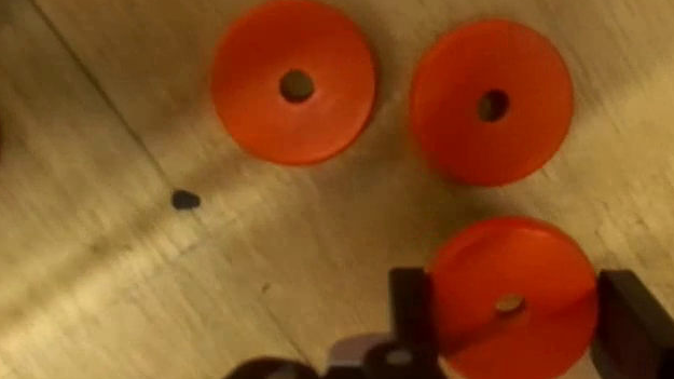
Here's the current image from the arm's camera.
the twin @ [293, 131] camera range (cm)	17.3
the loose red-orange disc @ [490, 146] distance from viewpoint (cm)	17.6
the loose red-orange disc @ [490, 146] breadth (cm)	3.6
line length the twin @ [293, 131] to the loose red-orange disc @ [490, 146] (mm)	43
